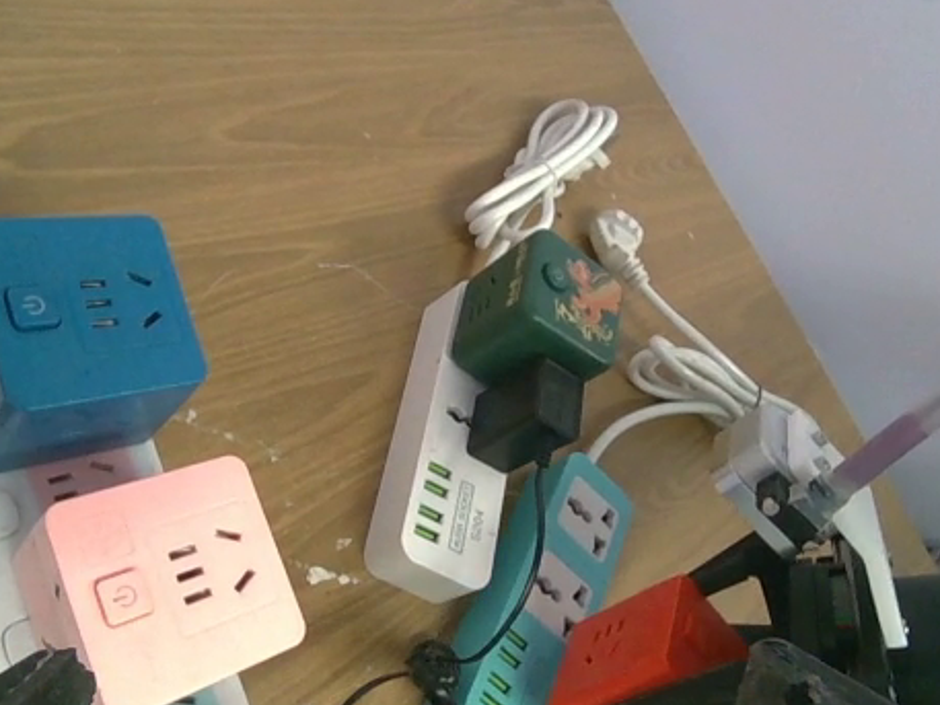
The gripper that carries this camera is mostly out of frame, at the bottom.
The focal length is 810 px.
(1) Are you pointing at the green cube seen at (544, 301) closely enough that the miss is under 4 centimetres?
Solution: No
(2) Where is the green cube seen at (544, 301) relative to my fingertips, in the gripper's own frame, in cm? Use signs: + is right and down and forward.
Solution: (5.9, 3.7, 26.5)
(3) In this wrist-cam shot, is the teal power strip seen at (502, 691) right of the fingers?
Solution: Yes
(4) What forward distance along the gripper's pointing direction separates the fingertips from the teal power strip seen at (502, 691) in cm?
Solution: 18.2
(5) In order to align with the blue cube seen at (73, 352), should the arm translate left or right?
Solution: left
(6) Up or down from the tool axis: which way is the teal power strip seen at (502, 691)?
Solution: down
